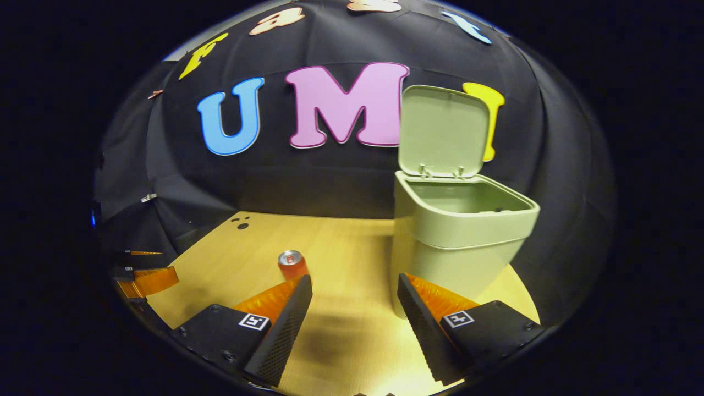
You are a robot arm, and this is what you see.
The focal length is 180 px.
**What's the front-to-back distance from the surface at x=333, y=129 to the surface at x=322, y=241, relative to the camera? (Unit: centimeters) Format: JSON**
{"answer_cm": 11.9}

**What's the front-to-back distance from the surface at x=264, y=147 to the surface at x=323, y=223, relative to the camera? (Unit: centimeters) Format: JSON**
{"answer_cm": 18.9}

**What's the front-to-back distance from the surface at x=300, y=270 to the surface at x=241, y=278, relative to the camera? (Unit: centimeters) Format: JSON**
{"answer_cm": 5.1}

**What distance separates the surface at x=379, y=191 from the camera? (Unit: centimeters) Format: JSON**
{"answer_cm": 60.7}

